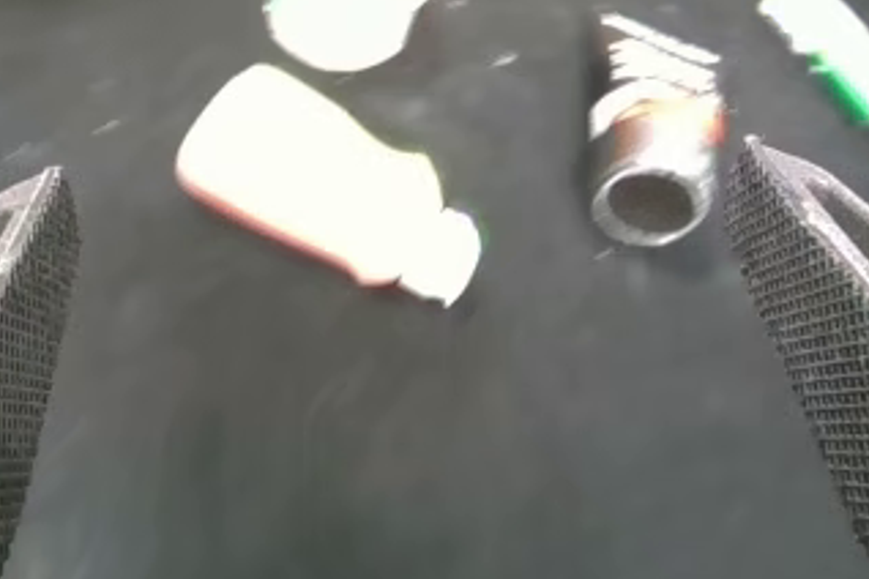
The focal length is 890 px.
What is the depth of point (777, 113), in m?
0.419
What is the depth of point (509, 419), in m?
0.319
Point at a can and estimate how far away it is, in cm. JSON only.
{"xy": [659, 94], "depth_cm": 35.8}
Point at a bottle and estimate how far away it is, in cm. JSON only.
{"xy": [282, 162], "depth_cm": 31.9}
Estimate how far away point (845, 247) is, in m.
0.098
